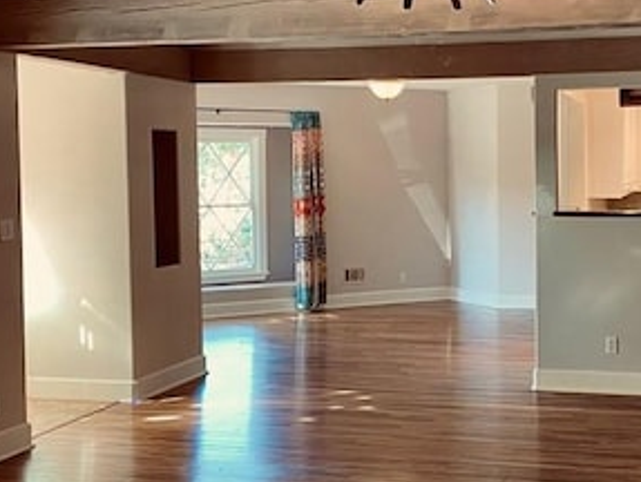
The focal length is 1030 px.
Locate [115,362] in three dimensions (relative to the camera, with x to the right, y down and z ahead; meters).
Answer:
(-1.36, 0.81, 7.11)

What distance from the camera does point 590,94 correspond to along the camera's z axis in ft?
26.5

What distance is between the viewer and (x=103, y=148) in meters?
6.99

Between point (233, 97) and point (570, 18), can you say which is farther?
point (233, 97)

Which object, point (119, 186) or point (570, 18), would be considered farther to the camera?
point (119, 186)

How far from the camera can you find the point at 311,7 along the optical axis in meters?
5.10

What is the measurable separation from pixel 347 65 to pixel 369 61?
0.17m

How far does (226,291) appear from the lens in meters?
11.0

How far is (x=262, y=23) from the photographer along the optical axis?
17.0ft

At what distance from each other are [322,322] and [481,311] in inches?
67.8

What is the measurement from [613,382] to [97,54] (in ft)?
13.2

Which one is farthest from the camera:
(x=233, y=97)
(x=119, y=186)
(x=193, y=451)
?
(x=233, y=97)

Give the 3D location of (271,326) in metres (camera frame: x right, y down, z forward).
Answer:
(-0.47, 0.84, 10.19)

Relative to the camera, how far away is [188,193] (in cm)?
779

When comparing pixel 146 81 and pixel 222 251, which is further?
pixel 222 251

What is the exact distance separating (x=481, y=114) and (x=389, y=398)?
4.96m

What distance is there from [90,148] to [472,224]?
538 centimetres

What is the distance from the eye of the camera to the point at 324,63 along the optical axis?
746cm

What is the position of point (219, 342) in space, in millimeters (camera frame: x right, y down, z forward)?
(-887, 908, 9416)

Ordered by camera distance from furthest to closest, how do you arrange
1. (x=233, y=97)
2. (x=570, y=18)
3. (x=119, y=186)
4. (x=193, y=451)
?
(x=233, y=97), (x=119, y=186), (x=193, y=451), (x=570, y=18)

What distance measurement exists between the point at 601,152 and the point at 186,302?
11.7 ft

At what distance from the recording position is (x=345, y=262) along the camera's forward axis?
37.2 feet

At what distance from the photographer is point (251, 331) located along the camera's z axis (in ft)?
32.7
